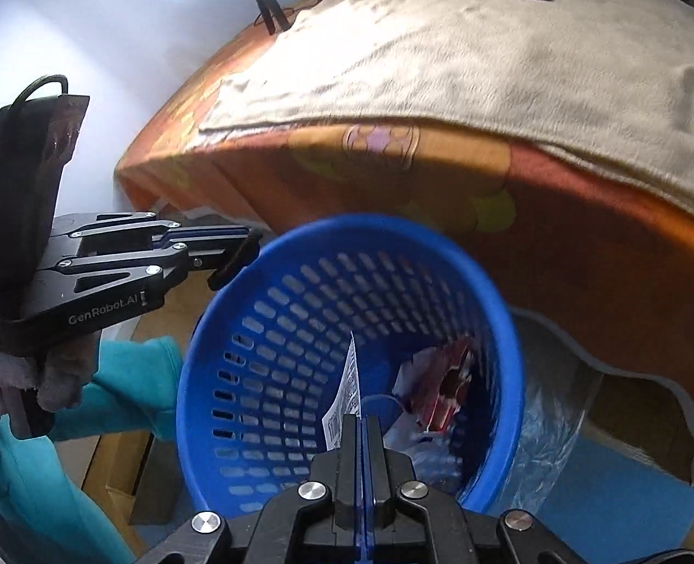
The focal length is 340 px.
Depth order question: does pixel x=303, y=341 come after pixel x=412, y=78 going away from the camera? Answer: Yes
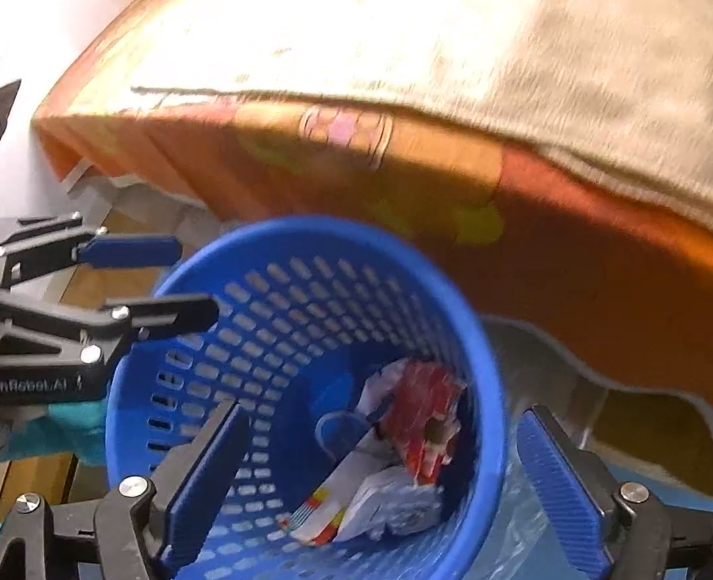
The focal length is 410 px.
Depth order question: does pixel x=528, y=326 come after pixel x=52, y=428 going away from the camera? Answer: No
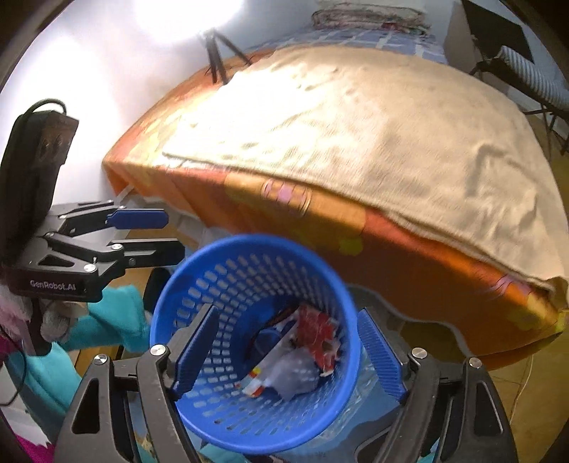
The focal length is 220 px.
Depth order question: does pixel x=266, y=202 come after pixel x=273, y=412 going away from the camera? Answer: No
